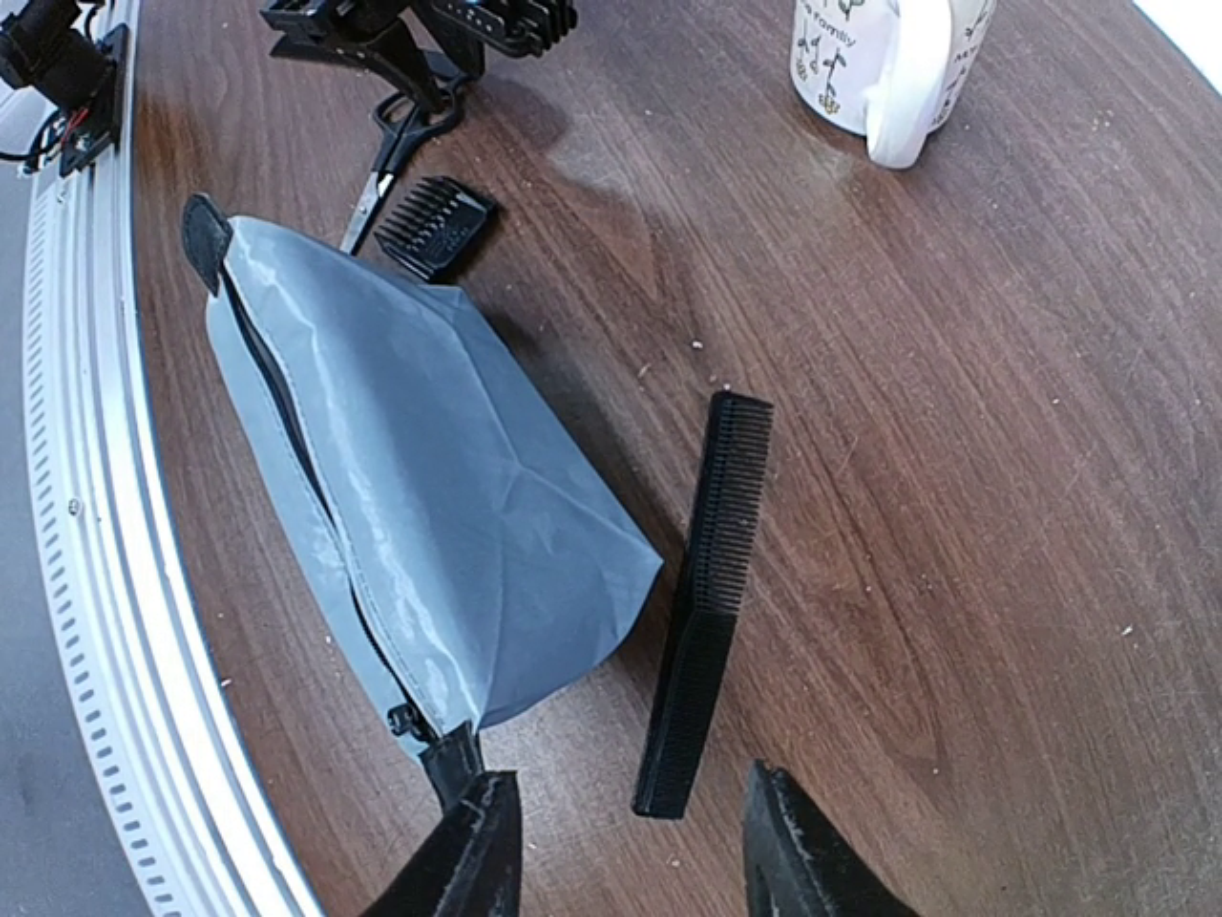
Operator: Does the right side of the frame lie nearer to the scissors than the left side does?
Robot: No
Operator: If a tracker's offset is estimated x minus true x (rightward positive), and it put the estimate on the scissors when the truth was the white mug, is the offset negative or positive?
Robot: Negative
